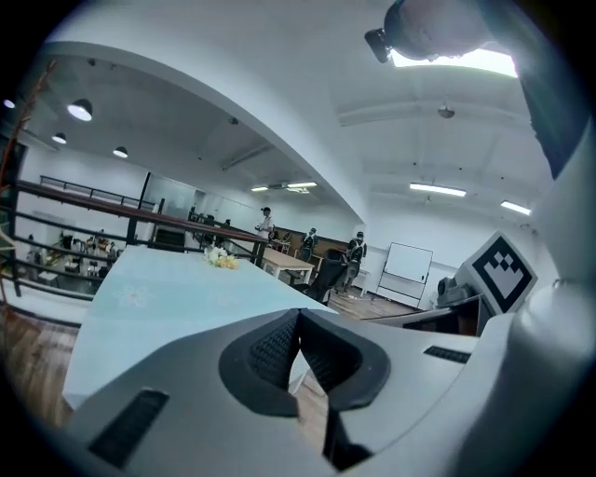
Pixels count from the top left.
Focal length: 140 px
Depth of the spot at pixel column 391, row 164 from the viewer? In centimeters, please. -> 278.2
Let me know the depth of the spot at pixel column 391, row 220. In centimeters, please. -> 372.9
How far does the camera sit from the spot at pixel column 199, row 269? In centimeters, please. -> 76.2
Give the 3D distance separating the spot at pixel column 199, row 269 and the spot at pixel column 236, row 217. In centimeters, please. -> 536.2
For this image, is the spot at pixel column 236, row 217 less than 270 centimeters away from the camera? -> no
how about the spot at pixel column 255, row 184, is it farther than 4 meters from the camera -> yes
